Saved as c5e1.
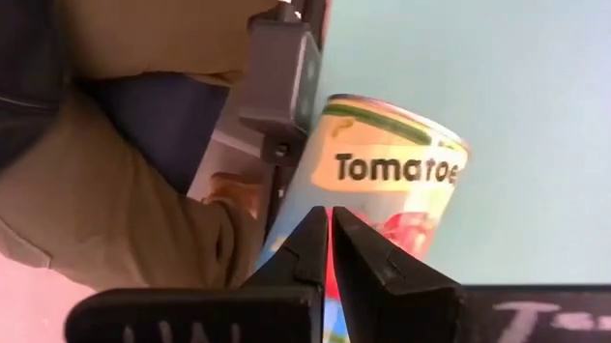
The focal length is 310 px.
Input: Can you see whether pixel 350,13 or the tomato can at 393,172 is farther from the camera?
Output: Pixel 350,13
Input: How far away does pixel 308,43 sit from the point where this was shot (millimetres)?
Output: About 146 millimetres
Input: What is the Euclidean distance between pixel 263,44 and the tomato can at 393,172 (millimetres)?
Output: About 83 millimetres
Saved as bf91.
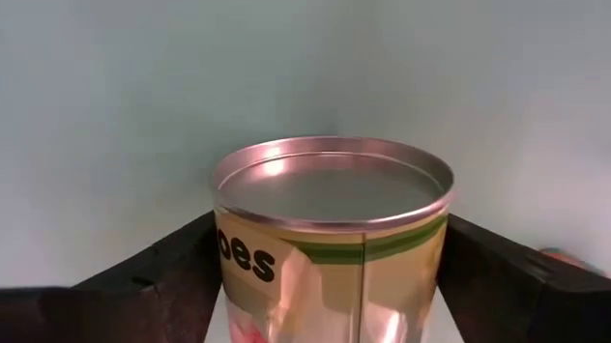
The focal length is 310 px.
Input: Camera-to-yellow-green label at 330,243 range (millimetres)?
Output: About 66 millimetres
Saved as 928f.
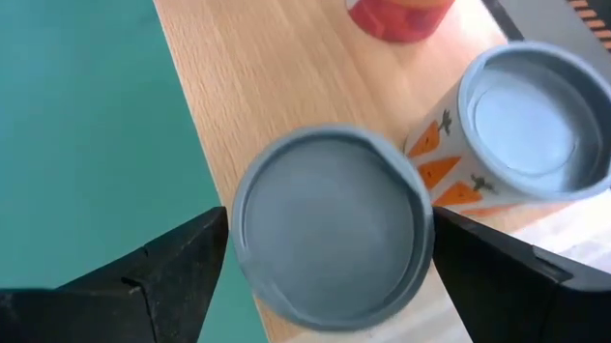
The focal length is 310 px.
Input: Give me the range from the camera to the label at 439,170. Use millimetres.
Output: About 134 millimetres
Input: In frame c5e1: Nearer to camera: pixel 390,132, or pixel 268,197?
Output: Pixel 390,132
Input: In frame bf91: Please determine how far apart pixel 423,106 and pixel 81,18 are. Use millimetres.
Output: About 133 millimetres
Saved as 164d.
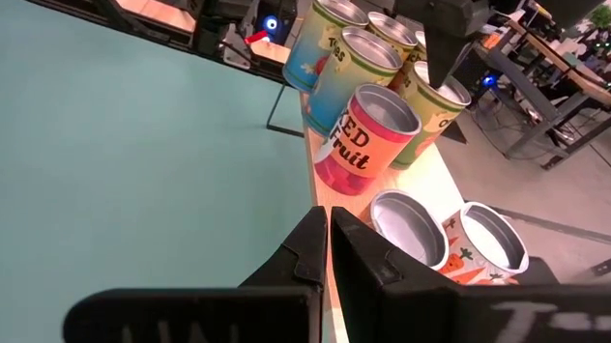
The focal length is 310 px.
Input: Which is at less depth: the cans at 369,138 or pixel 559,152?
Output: The cans at 369,138
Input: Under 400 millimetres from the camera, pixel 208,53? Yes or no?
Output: No
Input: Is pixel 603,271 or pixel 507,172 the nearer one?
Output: Pixel 603,271
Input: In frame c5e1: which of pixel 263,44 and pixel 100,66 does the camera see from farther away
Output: Pixel 100,66
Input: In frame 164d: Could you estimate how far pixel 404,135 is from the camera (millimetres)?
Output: About 248 millimetres
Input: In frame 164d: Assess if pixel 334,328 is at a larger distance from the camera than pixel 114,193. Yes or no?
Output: No
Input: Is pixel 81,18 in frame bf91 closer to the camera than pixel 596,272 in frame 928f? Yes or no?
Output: No
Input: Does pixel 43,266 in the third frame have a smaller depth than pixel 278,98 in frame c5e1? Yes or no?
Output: No
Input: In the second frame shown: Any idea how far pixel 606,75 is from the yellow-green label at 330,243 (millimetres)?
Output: About 181 millimetres
